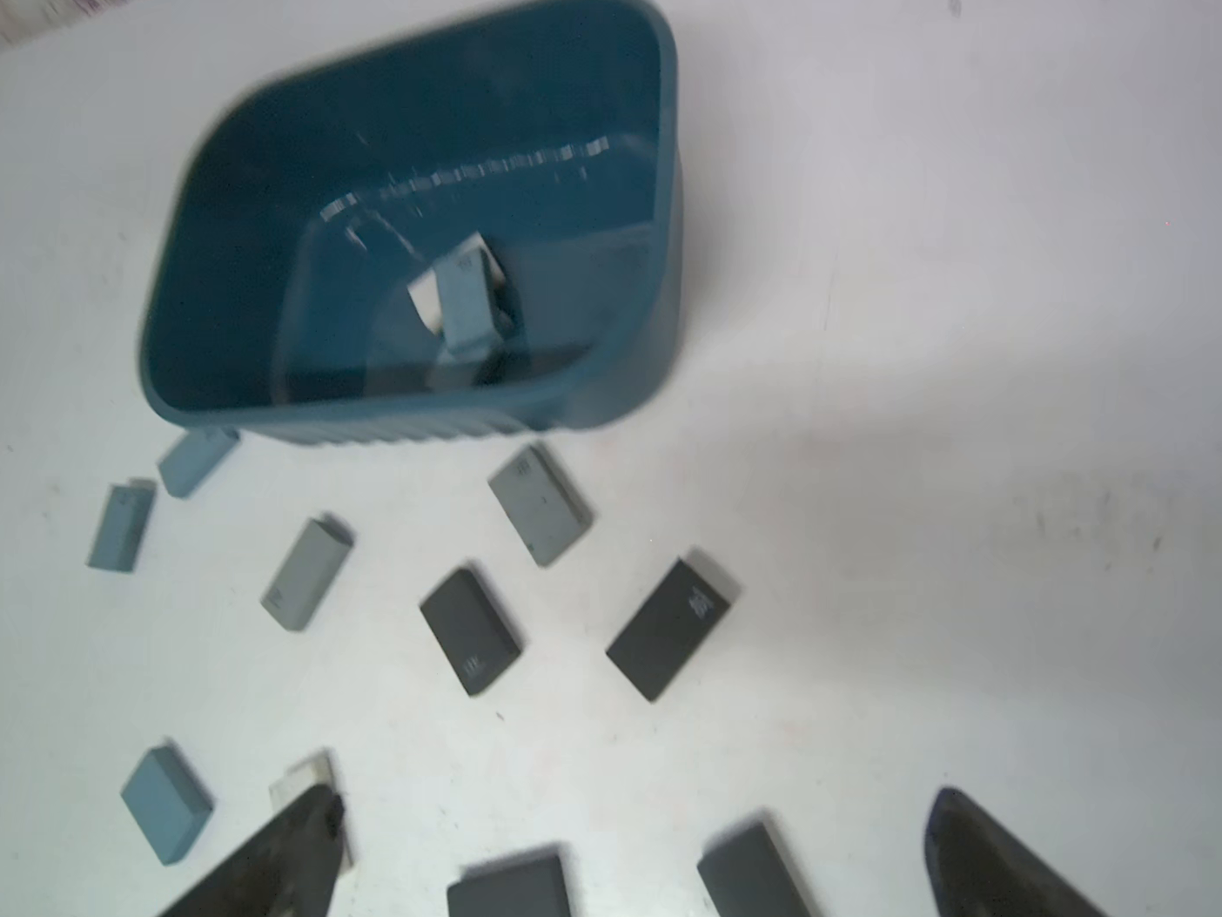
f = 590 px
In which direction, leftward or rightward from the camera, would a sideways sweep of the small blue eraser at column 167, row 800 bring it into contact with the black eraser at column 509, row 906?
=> rightward
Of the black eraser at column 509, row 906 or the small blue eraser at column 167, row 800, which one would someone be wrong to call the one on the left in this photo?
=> the black eraser
